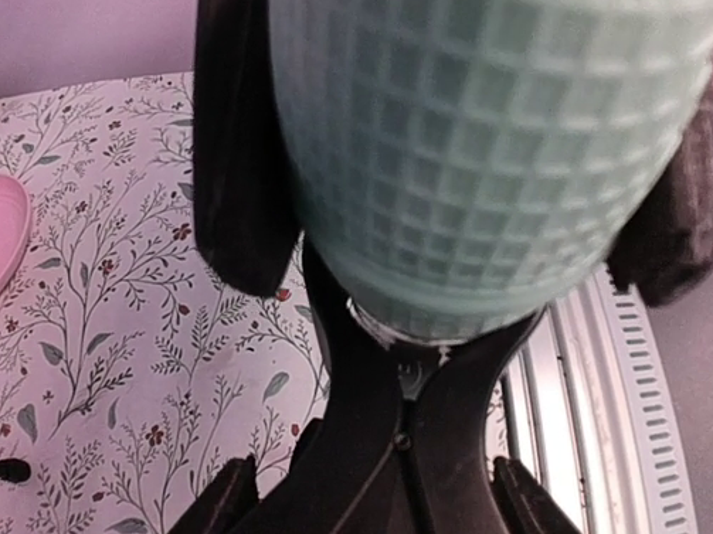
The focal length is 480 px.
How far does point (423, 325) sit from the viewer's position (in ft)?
0.268

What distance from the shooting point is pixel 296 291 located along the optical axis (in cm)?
37.0

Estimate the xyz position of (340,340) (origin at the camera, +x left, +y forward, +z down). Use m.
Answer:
(0.003, 0.095, 0.015)

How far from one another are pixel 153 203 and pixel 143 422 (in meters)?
0.211

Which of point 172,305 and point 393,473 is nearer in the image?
point 393,473

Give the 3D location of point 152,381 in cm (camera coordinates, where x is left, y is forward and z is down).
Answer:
(15.0, 32.8, 8.5)

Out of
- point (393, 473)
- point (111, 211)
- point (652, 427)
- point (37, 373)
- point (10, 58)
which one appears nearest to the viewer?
point (393, 473)

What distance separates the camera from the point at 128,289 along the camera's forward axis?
14.70 inches

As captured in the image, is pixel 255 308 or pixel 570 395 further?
pixel 255 308

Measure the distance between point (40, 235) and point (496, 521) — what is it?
0.484 metres

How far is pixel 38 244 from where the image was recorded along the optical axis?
15.89 inches

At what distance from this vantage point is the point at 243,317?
35.8 cm

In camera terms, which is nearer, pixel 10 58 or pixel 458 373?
pixel 458 373

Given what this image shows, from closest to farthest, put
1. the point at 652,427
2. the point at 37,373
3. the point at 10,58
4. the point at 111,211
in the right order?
the point at 652,427
the point at 37,373
the point at 111,211
the point at 10,58

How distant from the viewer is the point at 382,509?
74 millimetres

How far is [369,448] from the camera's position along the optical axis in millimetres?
79

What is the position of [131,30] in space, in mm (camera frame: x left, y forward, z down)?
(306, 547, -312)

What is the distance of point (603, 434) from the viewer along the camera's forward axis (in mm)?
293

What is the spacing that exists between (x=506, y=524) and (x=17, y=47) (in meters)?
0.806

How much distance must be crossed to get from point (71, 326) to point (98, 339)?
0.032m

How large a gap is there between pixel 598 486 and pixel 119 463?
326mm

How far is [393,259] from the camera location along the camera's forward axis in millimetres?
65

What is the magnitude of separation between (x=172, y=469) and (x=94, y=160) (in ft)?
1.137
